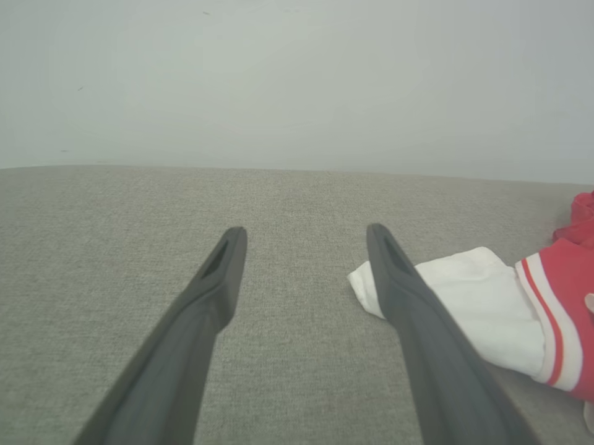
Is the distance from the camera to the plain pale wall seen at (297, 81) greater than the distance to the spot at pixel (426, 366)? Write 1 for yes and 0 for no. Answer: 1
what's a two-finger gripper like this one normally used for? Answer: It's used to grasp, hold and move objects.
I want to know how far the plain pale wall seen at (297, 81) is from the spot at pixel (94, 231). I need it in cm. Number only. Answer: 36.9
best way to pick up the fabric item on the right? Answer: pinch a fold and lift gently
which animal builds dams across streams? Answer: Beavers build dams across streams using branches and mud.
What depth does the camera see the spot at pixel (438, 266) at in cm? Number only. Answer: 23.0
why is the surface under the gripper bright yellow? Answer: It isn't yellow, the surface is grey.
